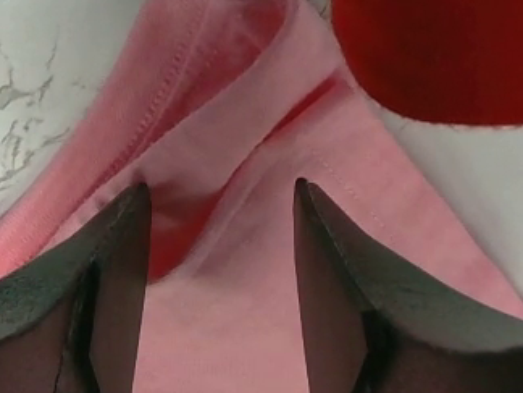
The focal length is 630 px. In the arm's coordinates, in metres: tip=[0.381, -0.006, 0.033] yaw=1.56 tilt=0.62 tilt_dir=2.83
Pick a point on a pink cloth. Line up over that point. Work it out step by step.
Pink cloth: pixel (228, 99)
Spot straight below the gripper: (202, 169)
Offset right in the image ≈ 0.007 m
Offset up in the image ≈ 0.019 m
Image right, in the arm's axes = (cos(yaw), sin(yaw)) = (cos(1.56), sin(1.56)) = (0.011, 1.000)
Image up, in the arm's axes = (-sin(yaw), cos(yaw)) = (-1.000, 0.011)
Move = offset right * image right + offset up * image up = 0.007 * (0.011, 1.000) + 0.019 * (-1.000, 0.011) = (-0.019, 0.007) m
Target = tip + move = (0.381, -0.006) + (-0.019, 0.007) = (0.362, 0.001) m
Distance to move = sqrt((-0.019)^2 + 0.007^2) = 0.02025 m
Lined up before the move (within 0.02 m)? 0.02025 >= 0.02, so no
